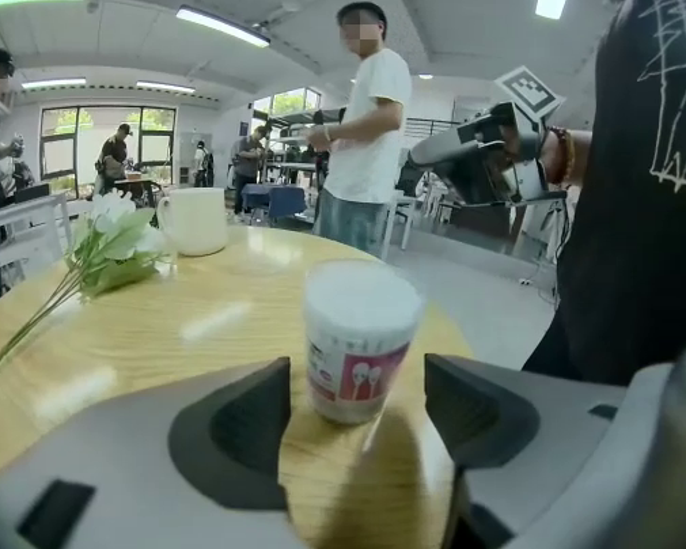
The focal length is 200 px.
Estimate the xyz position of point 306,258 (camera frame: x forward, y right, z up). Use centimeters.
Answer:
(31.7, -5.8, 2.4)

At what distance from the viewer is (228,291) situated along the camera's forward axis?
0.689ft

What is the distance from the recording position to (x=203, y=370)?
12.5 centimetres

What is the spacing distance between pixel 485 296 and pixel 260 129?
13.192ft

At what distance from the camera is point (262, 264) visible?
279 millimetres

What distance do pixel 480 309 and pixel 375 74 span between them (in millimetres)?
1959

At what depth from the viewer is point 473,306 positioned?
172.0 centimetres

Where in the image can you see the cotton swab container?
[357,340]

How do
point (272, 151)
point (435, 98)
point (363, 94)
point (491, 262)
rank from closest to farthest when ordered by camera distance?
1. point (363, 94)
2. point (491, 262)
3. point (272, 151)
4. point (435, 98)

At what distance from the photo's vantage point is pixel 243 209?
341.3 cm

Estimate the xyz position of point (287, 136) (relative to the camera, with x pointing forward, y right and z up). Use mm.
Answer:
(2950, -967, 2292)

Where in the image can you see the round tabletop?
(165,328)

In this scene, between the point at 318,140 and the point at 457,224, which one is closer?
the point at 318,140

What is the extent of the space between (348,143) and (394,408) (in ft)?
2.85

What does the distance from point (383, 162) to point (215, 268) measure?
73.3 centimetres

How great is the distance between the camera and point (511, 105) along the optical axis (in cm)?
13.4

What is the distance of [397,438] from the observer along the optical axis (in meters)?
0.10

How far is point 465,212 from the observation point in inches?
152.62

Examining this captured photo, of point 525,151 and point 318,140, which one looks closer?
point 525,151
